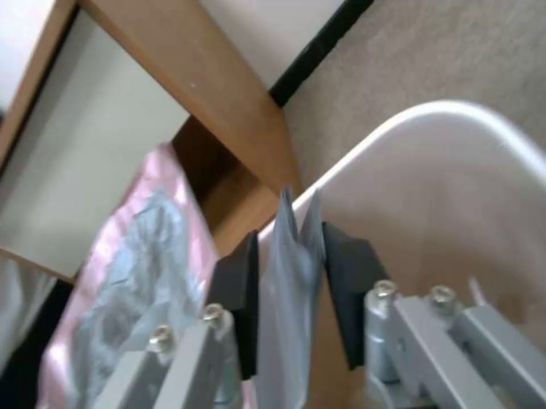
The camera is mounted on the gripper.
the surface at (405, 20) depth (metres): 0.562
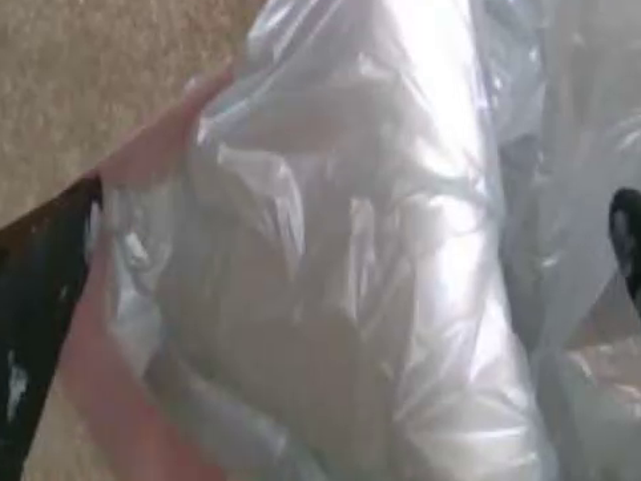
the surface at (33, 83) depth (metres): 0.356
